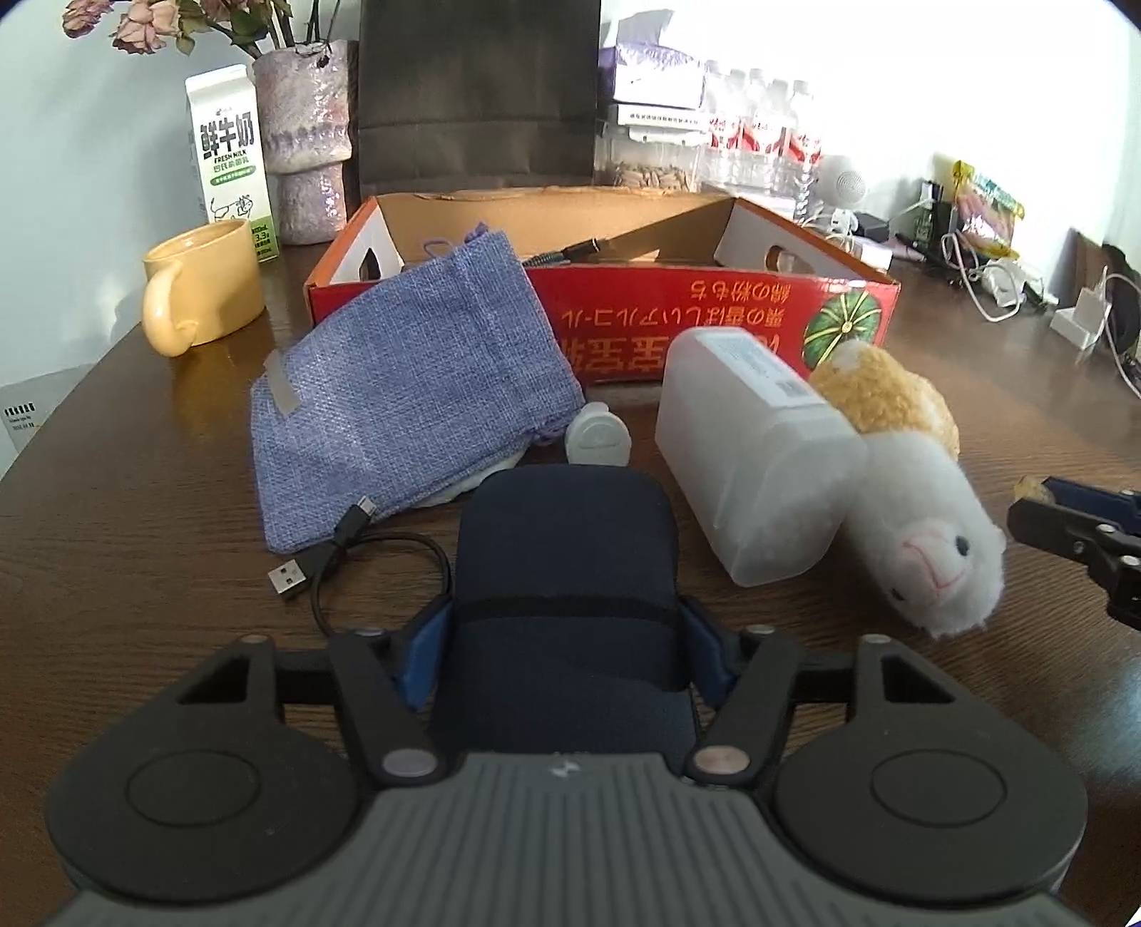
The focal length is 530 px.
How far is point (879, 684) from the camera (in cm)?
7.3
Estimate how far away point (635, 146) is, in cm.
49.2
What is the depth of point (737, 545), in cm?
16.6
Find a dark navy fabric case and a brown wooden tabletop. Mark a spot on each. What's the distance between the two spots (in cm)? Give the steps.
Dark navy fabric case: at (568, 571), depth ~ 13.5 cm
Brown wooden tabletop: at (143, 500), depth ~ 20.3 cm
Difference in the image plane ~ 21.1 cm
Depth difference = 20.3 - 13.5 = 6.8 cm
Straight-line distance = sqrt(difference in the image plane**2 + depth difference**2) = sqrt(21.1**2 + 6.8**2) = 22.2 cm
